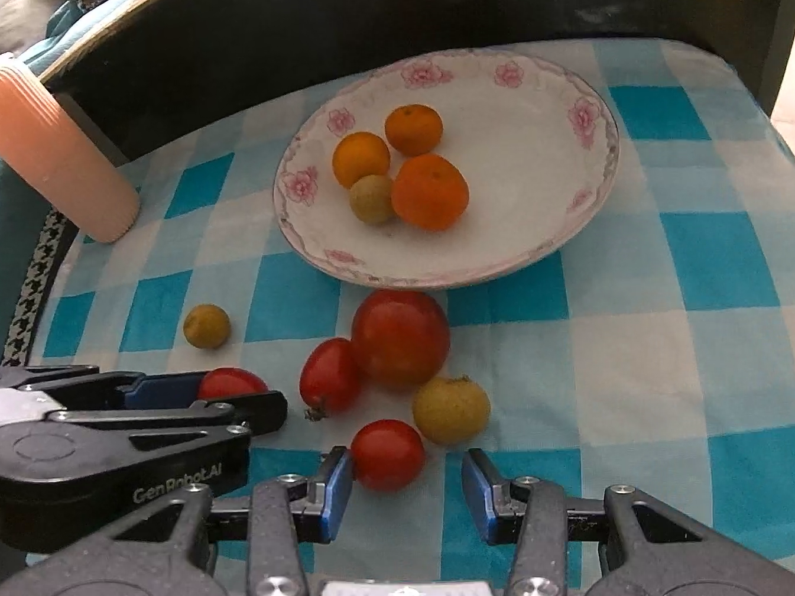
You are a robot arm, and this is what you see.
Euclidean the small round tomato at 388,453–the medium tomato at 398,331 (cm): 5.1
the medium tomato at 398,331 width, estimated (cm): 3.9
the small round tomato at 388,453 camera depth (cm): 14.1
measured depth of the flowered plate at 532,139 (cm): 21.7
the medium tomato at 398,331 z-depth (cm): 17.0
